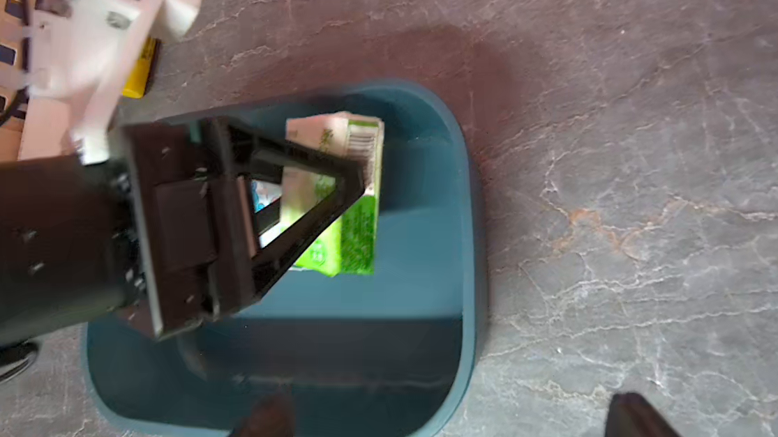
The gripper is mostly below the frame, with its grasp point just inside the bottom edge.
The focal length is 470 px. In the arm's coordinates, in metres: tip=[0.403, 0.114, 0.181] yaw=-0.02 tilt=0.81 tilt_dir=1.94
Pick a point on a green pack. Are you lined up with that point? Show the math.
Green pack: at (351, 240)
Where the gripper would land if lowered straight down: (565, 348)
Error right in the picture ~ -0.089 m
Error up in the picture ~ 0.047 m
Picture right, in the arm's axes = (cos(yaw), sin(yaw)) = (cos(-0.02), sin(-0.02)) = (1.000, -0.020)
Picture up, in the arm's axes = (-sin(yaw), cos(yaw)) = (0.020, 1.000)
Move = error right * picture right + error up * picture up = -0.089 * (1.000, -0.020) + 0.047 * (0.020, 1.000) = (-0.088, 0.049) m
New position = tip + move = (0.403, 0.114) + (-0.088, 0.049) = (0.315, 0.163) m
Distance to move = sqrt((-0.088)**2 + 0.049**2) = 0.101 m
Lined up (within 0.02 m)? 0.101 >= 0.02, so no
